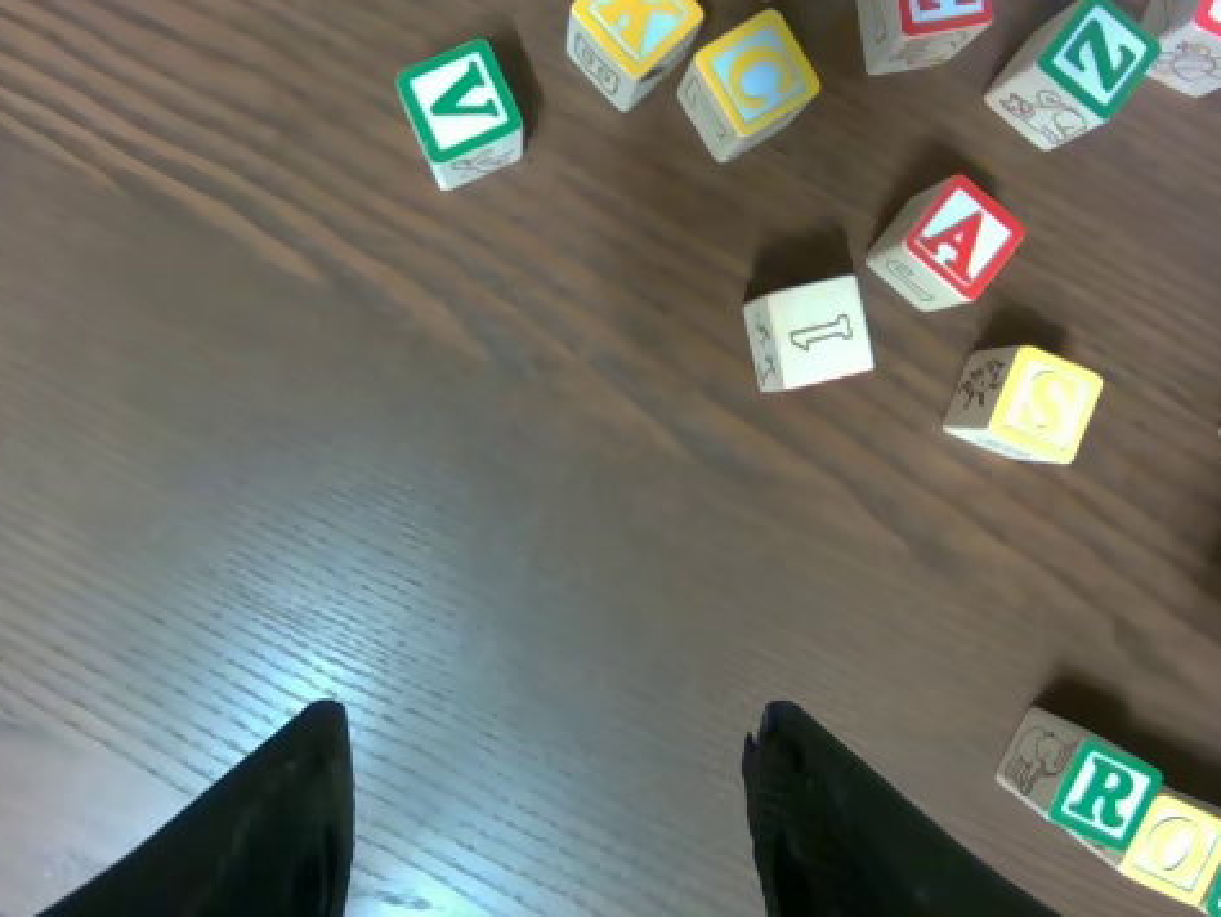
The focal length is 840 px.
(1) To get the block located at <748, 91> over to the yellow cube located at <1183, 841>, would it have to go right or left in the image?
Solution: Right
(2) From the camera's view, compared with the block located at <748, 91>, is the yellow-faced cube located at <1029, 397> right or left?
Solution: Right
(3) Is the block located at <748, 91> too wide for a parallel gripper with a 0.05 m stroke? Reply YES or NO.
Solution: NO
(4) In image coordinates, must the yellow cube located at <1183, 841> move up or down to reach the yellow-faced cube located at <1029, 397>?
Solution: Up
